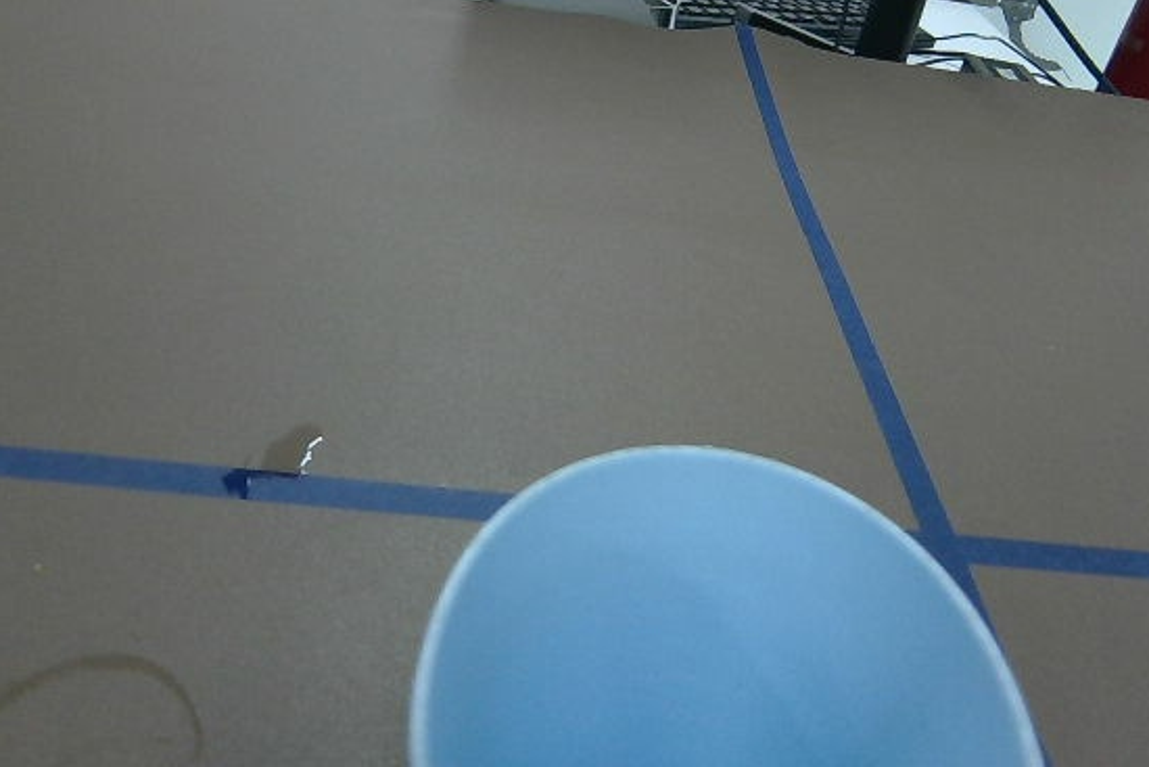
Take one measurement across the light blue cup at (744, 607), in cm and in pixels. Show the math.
Actual span ≈ 8.4 cm
Edges: (437, 607), (972, 607)
Span in pixels = 972 − 437 = 535 px
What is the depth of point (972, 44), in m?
0.991
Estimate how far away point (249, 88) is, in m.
0.435
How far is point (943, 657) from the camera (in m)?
0.153
